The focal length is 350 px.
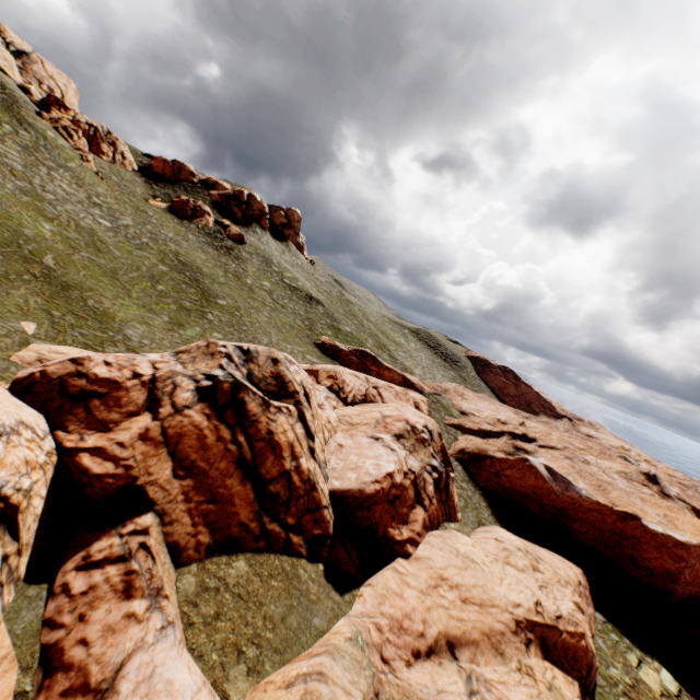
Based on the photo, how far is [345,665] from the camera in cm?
1405

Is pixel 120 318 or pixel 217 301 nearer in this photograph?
pixel 120 318

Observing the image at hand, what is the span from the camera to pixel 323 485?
72.1 feet

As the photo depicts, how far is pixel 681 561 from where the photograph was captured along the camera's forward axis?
34094mm

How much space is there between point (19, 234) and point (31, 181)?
1186 cm

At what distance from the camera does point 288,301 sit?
5256 cm

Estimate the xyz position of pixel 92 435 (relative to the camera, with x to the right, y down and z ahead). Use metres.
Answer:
(-11.19, 3.73, 15.21)

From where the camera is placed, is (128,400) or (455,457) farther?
(455,457)

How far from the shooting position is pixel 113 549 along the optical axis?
13500 millimetres

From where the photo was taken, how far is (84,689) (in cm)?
1055

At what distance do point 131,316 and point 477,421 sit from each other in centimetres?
4378

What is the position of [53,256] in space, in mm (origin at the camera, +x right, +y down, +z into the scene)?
(-22934, -7222, 27031)

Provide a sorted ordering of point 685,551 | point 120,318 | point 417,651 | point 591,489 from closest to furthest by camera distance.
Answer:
point 417,651 < point 120,318 < point 685,551 < point 591,489

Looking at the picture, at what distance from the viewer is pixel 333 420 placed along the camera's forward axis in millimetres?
29391

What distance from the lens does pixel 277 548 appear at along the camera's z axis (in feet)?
60.1

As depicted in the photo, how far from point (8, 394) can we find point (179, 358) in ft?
24.7

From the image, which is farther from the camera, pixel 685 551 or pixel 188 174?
pixel 188 174

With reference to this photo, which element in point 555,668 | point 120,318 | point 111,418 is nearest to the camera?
point 111,418

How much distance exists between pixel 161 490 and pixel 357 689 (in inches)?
436

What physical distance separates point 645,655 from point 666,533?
11.2m

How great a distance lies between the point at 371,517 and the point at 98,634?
551 inches

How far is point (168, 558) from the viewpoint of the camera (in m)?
14.9

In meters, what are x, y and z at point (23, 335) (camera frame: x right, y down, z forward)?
(-19.11, -0.86, 20.48)
